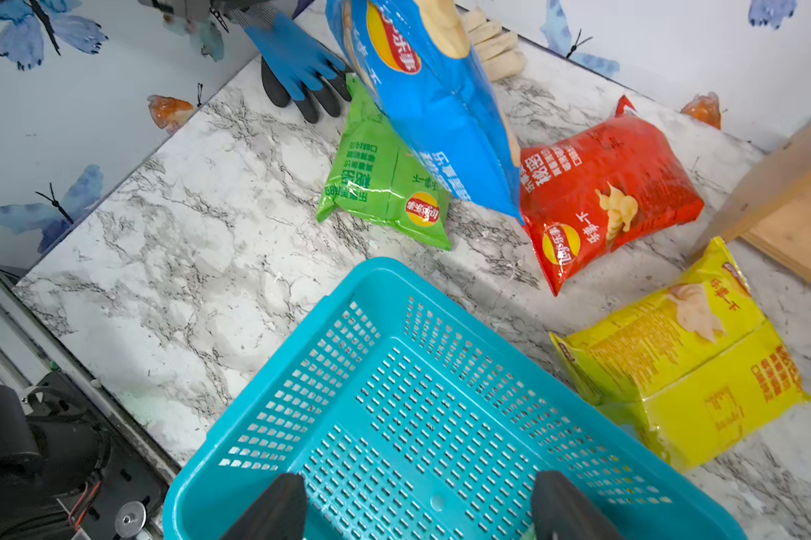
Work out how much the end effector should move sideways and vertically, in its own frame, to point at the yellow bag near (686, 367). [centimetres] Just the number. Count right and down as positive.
(24.0, 9.4)

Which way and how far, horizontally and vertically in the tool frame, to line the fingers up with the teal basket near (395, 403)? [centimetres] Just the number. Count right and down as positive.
(-1.7, 16.5)

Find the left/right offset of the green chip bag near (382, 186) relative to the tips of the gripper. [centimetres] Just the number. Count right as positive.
-3.3

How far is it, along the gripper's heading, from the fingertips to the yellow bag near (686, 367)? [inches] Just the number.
7.2

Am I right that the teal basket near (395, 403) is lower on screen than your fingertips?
No.

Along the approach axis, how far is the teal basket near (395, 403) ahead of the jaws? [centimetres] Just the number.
21.7

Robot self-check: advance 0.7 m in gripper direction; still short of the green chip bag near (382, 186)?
No.

